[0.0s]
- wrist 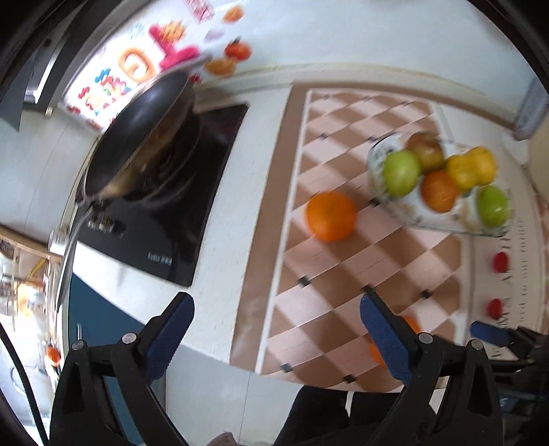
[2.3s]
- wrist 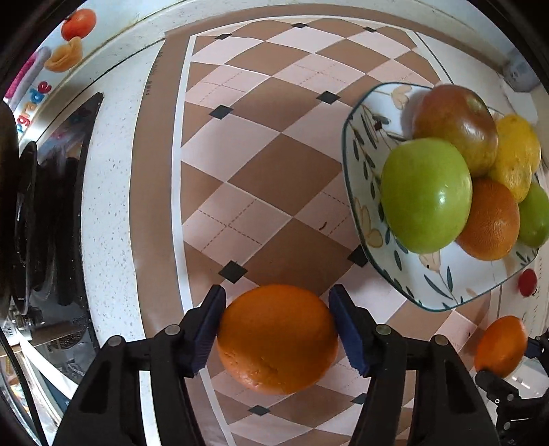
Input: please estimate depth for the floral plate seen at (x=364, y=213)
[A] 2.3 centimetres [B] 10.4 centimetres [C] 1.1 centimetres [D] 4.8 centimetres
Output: B
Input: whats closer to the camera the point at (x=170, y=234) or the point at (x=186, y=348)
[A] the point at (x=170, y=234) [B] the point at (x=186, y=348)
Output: B
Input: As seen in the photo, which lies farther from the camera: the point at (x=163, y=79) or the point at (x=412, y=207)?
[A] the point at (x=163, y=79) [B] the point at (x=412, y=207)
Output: A
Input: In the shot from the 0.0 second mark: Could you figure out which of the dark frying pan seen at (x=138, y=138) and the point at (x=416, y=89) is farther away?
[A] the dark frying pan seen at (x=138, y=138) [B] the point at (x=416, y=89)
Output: A
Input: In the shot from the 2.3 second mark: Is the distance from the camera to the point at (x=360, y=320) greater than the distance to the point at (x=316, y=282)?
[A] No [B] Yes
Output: A
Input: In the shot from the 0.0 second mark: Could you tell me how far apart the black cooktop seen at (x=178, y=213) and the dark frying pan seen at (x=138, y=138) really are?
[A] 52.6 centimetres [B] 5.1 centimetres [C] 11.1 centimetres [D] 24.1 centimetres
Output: D
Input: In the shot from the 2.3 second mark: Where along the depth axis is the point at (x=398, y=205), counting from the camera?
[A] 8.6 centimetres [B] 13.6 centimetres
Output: A
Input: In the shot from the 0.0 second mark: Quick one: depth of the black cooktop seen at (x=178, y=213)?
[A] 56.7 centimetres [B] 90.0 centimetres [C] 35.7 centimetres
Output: C
